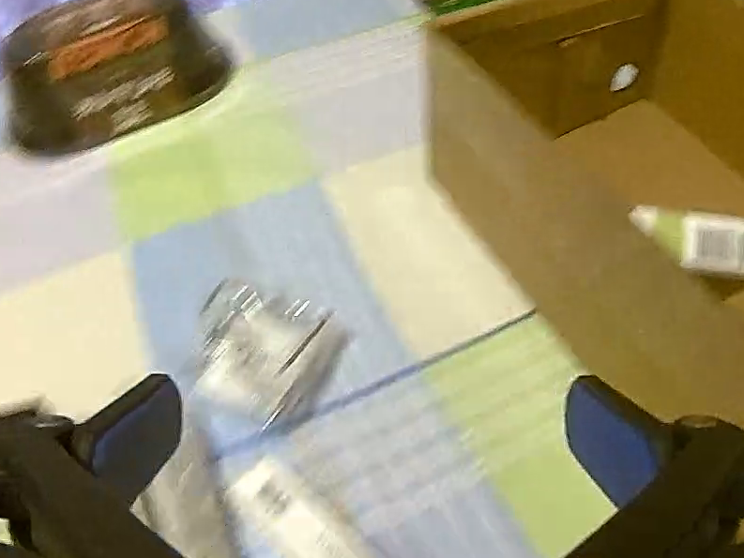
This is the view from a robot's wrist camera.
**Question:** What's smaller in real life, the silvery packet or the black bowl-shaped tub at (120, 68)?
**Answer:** silvery packet

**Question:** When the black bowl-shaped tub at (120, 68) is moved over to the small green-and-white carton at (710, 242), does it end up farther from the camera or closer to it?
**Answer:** closer

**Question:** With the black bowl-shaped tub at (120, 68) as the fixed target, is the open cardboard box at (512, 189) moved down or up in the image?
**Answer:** up

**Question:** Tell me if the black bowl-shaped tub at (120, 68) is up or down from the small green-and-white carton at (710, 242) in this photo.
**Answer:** up

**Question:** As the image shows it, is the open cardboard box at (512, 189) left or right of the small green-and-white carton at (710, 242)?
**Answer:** left

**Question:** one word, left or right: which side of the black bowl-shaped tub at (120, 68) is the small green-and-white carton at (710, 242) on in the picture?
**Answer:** right

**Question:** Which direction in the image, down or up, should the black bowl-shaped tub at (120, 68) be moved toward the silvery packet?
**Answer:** down

